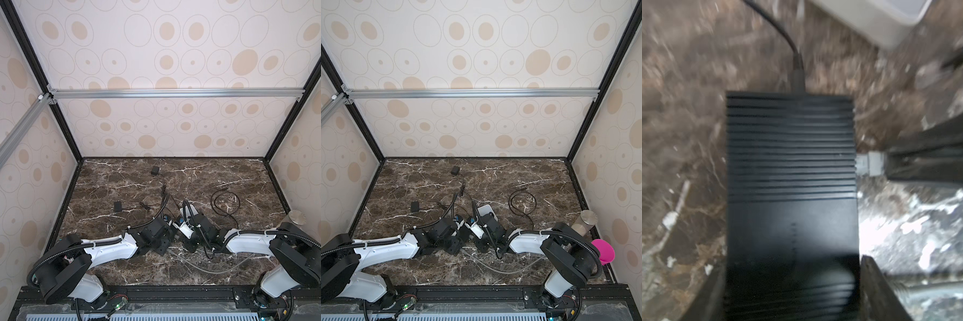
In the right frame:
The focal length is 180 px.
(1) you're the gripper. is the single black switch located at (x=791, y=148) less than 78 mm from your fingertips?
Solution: yes
